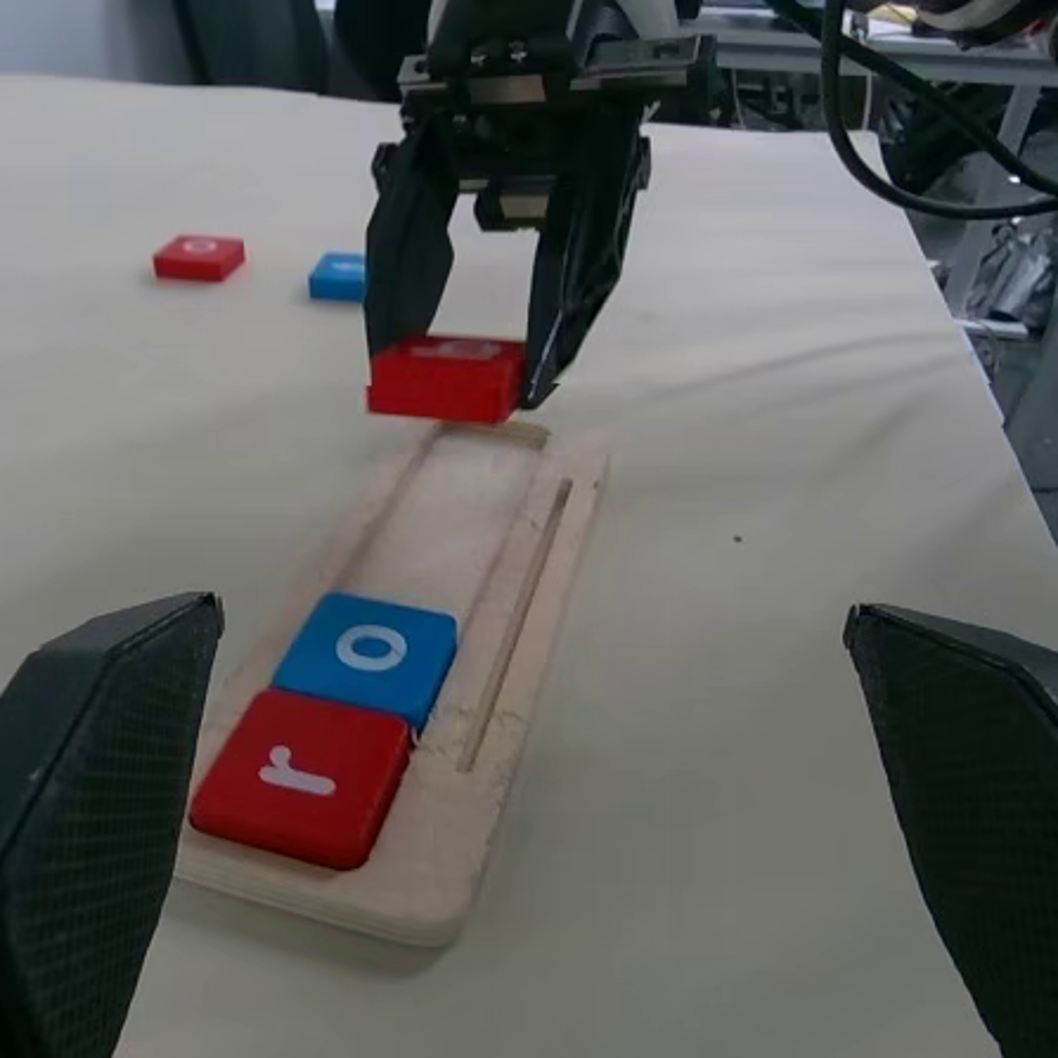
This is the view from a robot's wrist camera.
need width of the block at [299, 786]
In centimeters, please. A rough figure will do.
3
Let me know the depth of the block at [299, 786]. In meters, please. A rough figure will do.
0.17
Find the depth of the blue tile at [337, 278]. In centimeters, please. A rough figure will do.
38
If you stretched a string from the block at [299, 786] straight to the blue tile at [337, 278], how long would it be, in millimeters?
267
